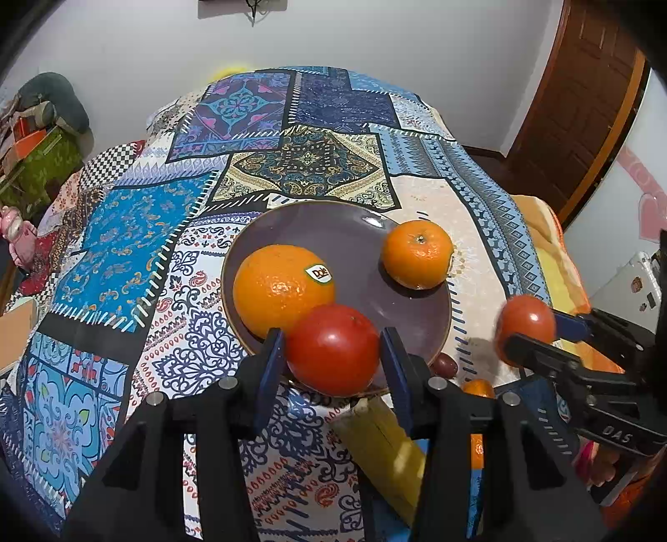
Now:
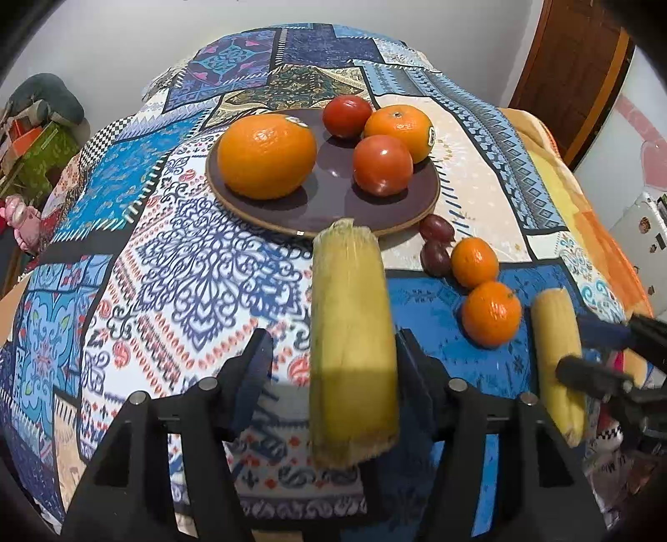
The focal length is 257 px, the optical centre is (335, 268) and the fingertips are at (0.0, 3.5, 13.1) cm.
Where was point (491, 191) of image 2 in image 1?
[497, 311]
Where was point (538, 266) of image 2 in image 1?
[526, 382]
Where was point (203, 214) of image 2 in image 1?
[220, 337]
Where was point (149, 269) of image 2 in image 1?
[173, 394]
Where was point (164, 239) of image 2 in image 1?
[182, 359]
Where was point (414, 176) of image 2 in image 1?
[429, 301]
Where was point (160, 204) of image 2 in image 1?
[172, 311]
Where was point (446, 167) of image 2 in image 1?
[457, 284]
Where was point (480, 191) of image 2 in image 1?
[486, 312]
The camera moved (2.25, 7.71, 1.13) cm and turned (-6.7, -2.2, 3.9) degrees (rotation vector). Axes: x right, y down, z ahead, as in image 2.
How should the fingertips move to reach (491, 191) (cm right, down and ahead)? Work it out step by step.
In image 1: (497, 311)
Lens distortion: too large to triangulate
Depth: about 20.1 cm
Right of the camera: about 14.7 cm
Down from the camera: about -7.3 cm
From the fingertips = (right, down, depth) - fingertips = (14.7, -7.3, 20.1) - (0.0, 3.5, 13.1) = (14.7, -10.8, 7.0) cm
Would the fingertips close on that exact spot? no
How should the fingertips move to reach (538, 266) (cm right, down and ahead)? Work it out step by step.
In image 1: (526, 382)
Lens distortion: too large to triangulate
Depth: about 16.7 cm
Right of the camera: about 17.3 cm
Down from the camera: about -0.2 cm
From the fingertips = (right, down, depth) - fingertips = (17.3, -0.2, 16.7) - (0.0, 3.5, 13.1) = (17.3, -3.7, 3.6) cm
Would the fingertips close on that exact spot? no
